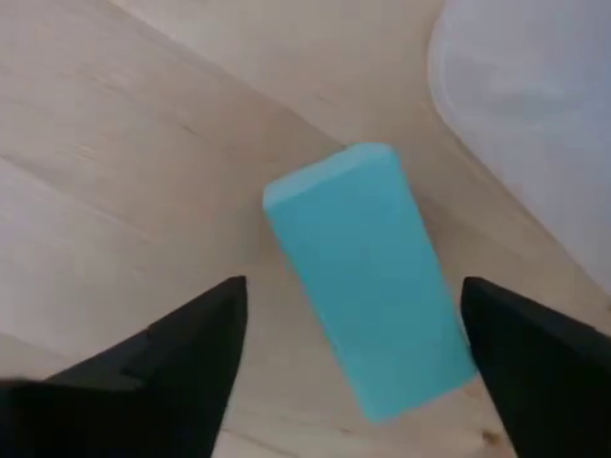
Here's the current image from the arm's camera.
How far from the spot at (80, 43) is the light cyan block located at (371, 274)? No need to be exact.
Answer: Somewhere around 4 in.
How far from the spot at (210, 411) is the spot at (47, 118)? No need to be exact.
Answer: Somewhere around 3 in.
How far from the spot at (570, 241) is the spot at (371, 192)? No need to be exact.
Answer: Somewhere around 3 in.
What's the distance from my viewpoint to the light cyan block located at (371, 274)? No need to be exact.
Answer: 4 in, roughly.
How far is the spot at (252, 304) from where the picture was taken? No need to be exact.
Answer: Close to 5 in.
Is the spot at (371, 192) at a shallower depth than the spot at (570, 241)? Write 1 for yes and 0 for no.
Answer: 1
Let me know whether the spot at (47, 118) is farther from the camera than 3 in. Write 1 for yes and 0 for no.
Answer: 1
